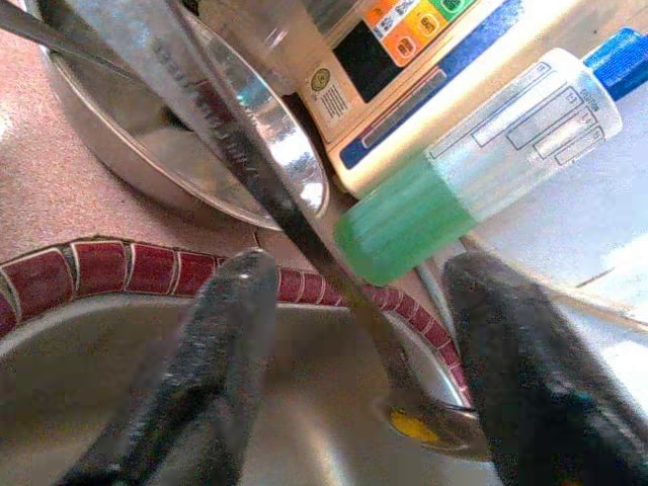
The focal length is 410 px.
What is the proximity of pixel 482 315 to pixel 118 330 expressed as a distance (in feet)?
0.466

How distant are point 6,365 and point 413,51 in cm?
27.8

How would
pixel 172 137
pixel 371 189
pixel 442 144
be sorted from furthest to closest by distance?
pixel 371 189 → pixel 442 144 → pixel 172 137

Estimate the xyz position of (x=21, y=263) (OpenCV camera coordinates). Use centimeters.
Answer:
(-8.8, 0.7, 11.8)

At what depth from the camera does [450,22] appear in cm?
26.3

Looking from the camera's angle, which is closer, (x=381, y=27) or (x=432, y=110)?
(x=432, y=110)

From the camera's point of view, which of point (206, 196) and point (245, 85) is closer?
point (206, 196)

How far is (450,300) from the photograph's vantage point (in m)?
0.096

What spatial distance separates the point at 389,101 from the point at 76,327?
23.2cm

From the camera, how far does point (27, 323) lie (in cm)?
11.9

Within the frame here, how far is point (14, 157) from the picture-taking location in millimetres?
137

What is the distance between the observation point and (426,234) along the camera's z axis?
255mm

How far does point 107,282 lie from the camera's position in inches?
5.63

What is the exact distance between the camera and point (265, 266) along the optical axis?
0.301ft

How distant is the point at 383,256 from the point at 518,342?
0.667ft

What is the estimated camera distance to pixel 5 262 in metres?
0.115

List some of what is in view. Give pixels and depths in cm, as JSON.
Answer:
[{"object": "green-filled plastic bottle", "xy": [455, 192], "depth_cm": 24.0}]

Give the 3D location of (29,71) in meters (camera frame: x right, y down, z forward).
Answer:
(-0.119, -0.069, 0.165)
